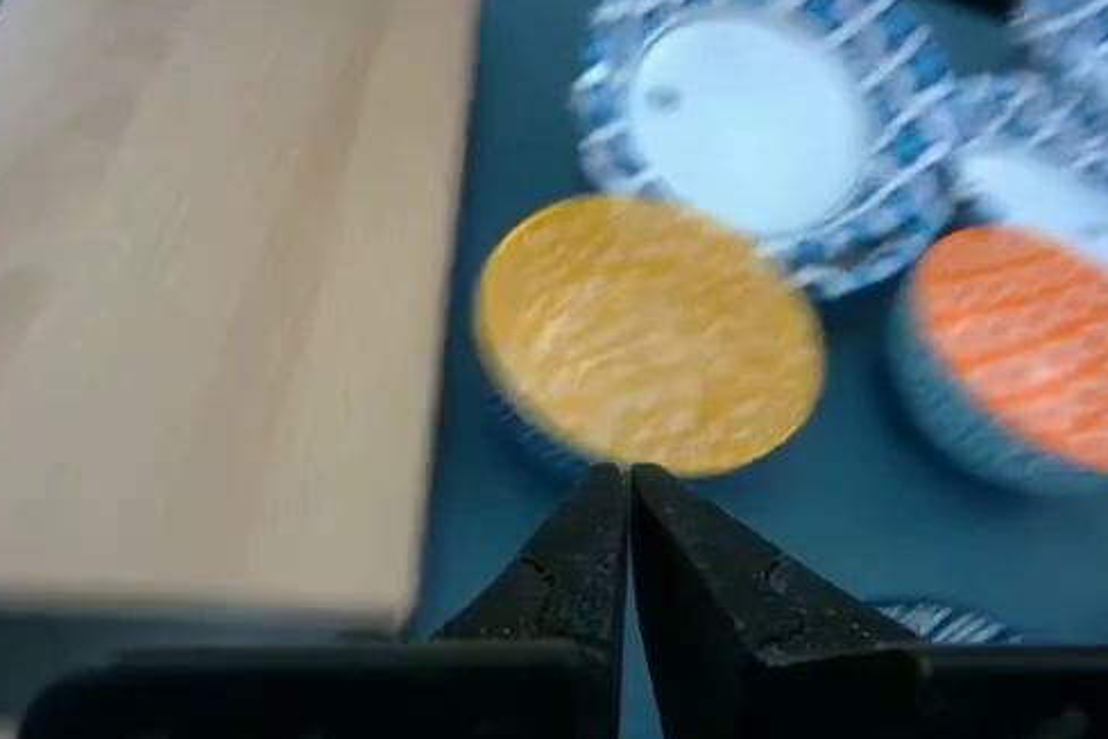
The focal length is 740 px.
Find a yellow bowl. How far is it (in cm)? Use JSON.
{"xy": [651, 347], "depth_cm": 30.3}
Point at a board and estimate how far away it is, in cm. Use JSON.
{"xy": [141, 225], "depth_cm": 25.6}
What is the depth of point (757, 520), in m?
0.292
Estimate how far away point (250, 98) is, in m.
0.303
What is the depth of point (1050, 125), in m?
0.472
